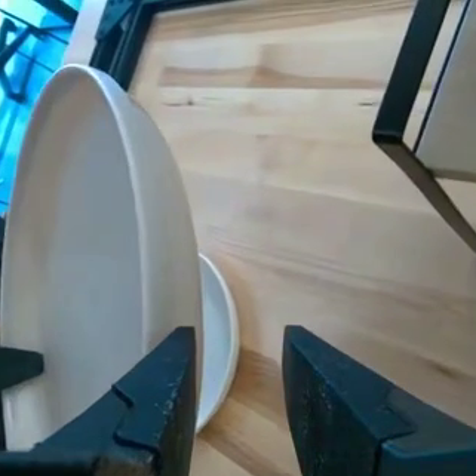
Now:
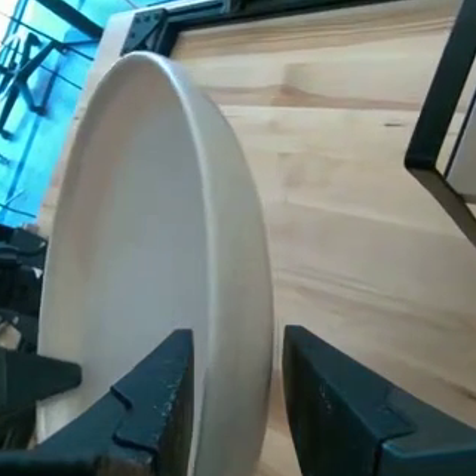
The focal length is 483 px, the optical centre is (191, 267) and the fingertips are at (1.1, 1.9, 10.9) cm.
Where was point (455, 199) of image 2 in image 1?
[425, 174]
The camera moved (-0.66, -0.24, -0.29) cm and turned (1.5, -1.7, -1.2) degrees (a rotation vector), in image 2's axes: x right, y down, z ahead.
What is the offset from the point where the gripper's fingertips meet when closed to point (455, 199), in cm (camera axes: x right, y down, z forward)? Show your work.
Match in image 1: (425, 174)
Lens distortion: small, but the shift is too small to rely on once the turn is undone
Depth by eye ~ 18.6 cm
Right of the camera = (x - centre x) * depth / focal length = (455 - 191) * 18.6 / 483 = 10.2 cm
Down from the camera = (y - centre y) * depth / focal length = (199 - 267) * 18.6 / 483 = -2.6 cm
Offset = (right, down, depth) - fingertips = (10.2, -2.6, 18.6) - (1.1, 1.9, 10.9) = (9.1, -4.5, 7.7) cm
Between the fingers? no
